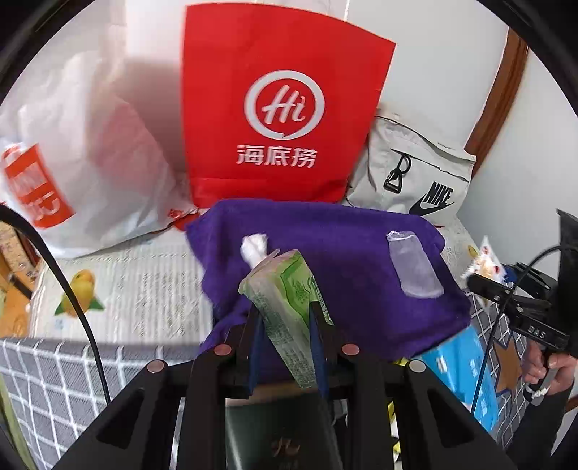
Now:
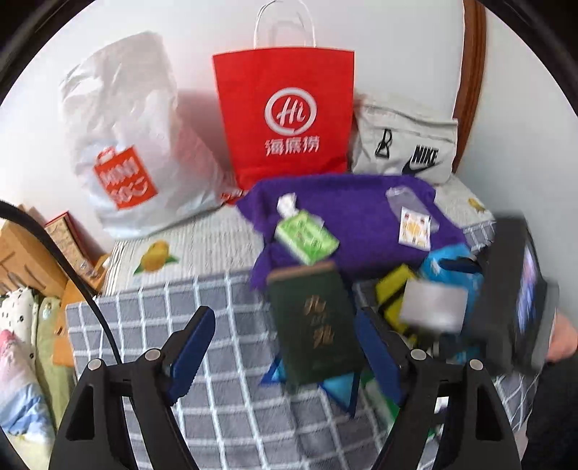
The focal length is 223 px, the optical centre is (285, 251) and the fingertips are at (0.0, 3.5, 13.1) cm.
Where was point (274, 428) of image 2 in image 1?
out of view
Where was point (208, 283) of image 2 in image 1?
[136, 361]
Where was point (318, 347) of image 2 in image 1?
out of view
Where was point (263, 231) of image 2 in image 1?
[216, 291]
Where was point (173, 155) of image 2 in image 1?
[90, 160]
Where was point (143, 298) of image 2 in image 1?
[61, 362]
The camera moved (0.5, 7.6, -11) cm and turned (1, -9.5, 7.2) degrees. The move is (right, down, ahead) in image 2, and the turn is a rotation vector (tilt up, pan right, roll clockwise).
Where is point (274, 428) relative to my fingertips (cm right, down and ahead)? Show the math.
Same point in image 1: out of view, so can't triangulate
Depth ≈ 17.5 cm
Right of the camera ≈ -1.1 cm
Down from the camera ≈ 18.3 cm
From the fingertips = (right, down, depth) − fingertips = (-1.1, 18.3, 17.5) − (0.0, 3.5, 13.1) = (-1.1, 14.8, 4.4) cm
Between the fingers? no
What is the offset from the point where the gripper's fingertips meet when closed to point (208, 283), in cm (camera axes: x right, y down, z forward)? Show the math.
Same point in image 1: (136, 361)
Lens distortion: too large to triangulate
Depth ≈ 27.7 cm
Right of the camera ≈ -10.0 cm
Down from the camera ≈ 4.2 cm
From the fingertips = (right, down, depth) − fingertips = (-10.0, 4.2, 27.7) − (0.0, 3.5, 13.1) = (-10.0, 0.7, 14.6) cm
Between the fingers? no
